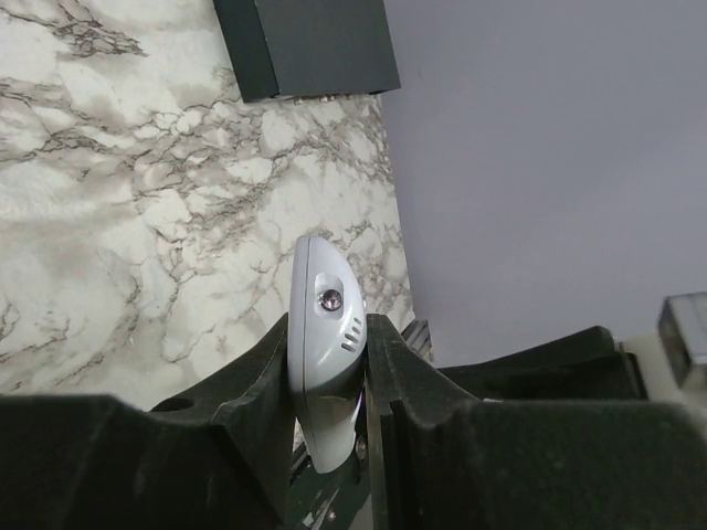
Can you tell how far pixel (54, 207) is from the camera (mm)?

approx. 252 mm

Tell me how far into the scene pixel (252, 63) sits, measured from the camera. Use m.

approx. 0.407 m

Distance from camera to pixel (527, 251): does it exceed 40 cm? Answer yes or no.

yes

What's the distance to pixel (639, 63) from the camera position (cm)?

approx. 67.1 cm

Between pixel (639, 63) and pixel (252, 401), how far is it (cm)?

approx. 83.0 cm

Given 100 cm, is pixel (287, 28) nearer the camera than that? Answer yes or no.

yes

